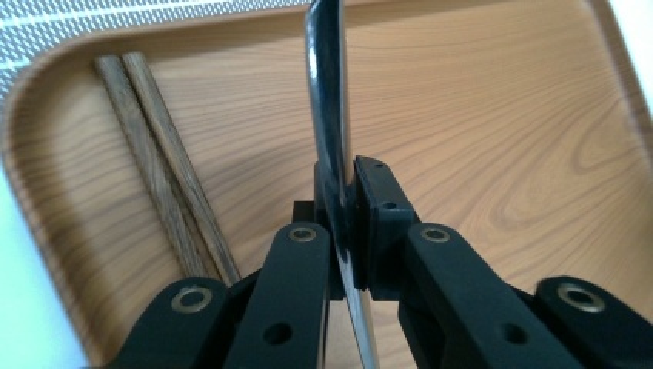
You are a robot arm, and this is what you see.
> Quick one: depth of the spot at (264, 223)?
0.121 m
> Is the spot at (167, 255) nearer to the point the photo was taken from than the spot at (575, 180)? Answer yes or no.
yes
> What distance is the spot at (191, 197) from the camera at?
0.109 m
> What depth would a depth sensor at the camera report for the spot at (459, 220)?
0.161 m
